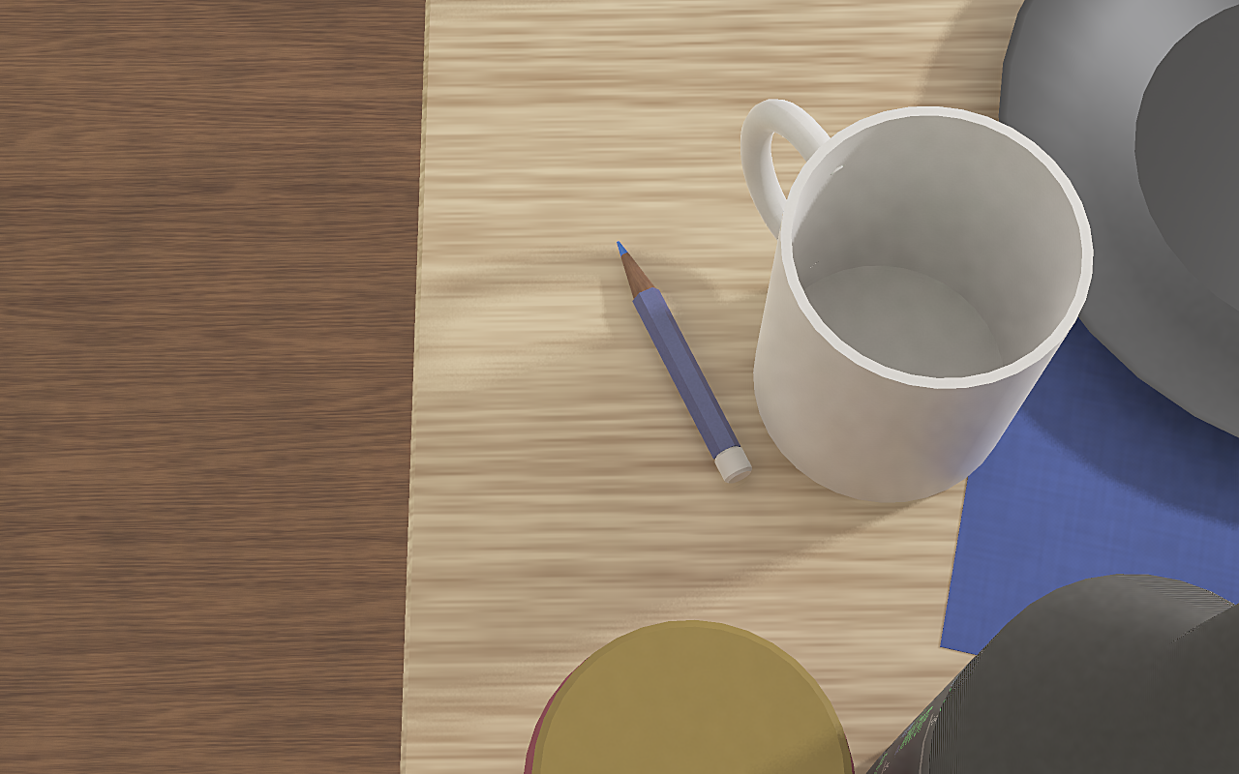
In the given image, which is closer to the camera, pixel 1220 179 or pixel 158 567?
pixel 1220 179

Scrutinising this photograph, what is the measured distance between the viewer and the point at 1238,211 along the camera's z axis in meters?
0.584

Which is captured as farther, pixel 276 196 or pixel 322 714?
pixel 276 196

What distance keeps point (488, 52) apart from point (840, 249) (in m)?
0.152

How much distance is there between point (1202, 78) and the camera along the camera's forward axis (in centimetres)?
60.2

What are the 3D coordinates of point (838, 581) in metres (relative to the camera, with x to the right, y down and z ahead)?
(0.070, 0.063, 0.543)

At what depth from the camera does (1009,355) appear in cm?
55.5

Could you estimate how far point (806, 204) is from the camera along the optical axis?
49.7 cm

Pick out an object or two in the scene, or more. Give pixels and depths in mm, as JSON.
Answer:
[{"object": "pencil", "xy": [686, 373], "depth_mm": 558}]

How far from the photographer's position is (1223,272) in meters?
0.576

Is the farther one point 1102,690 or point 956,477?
point 956,477

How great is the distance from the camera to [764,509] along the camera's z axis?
552mm

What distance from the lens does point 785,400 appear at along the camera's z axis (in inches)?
20.51

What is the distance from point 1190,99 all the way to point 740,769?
34.1 centimetres

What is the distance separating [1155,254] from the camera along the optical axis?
57.6cm

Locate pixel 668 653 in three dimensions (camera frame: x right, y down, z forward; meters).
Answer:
(0.011, 0.060, 0.384)

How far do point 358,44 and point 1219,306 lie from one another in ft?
4.153

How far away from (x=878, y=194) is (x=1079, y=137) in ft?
0.336
